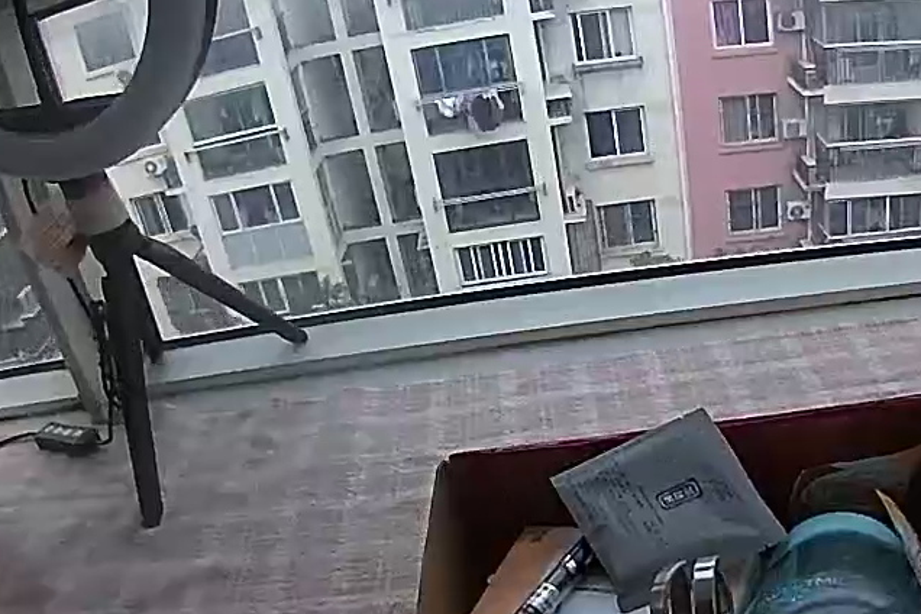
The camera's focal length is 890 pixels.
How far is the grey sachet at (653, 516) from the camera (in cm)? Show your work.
Physical size ≈ 7.2 cm
Endpoints: (590, 546), (745, 473)
Apparent size = √((745 - 590)² + (546 - 473)²) = 171 px
Distance from the camera = focal length · physical size / apparent size = 890 · 7.2 / 171 = 37.5 cm
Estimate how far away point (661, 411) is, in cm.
54.7
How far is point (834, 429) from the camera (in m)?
0.38
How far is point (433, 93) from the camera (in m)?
0.58
